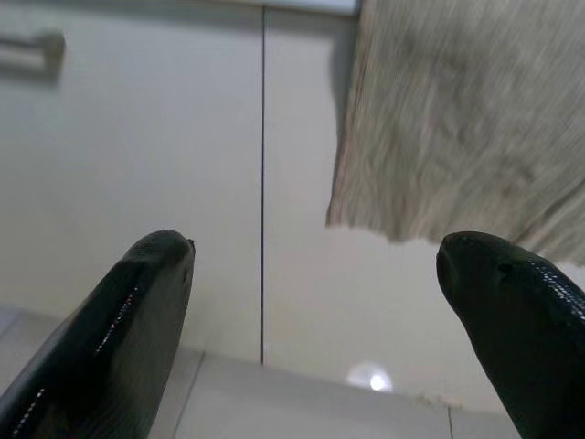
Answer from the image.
- If I'm looking through this camera, how far away is point [246, 65]? Use inches. Number only.
= 12.2
- If I'm looking through this camera, how far away is point [125, 304]? Use inches. Number only.
= 2.5
- If I'm looking through this camera, how far away is point [58, 58]? Use inches. Number only.
= 13.3
- If I'm looking through this camera, how far away is point [240, 265]? Use inches. Number only.
= 20.0
- If I'm looking through this camera, how far away is point [338, 245]? Use inches. Number only.
= 17.3
